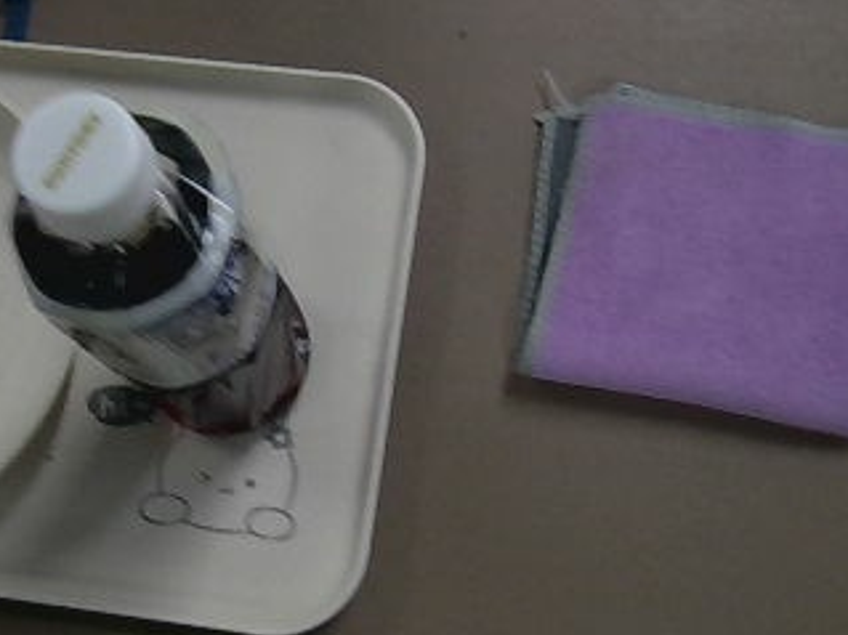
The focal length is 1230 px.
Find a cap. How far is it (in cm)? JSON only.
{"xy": [86, 168], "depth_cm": 30.9}
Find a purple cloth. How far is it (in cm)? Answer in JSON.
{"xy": [719, 274], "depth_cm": 45.4}
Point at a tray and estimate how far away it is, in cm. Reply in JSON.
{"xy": [155, 522], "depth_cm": 46.8}
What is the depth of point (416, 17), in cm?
50.0
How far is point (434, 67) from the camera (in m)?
0.495
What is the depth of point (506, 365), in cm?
47.0
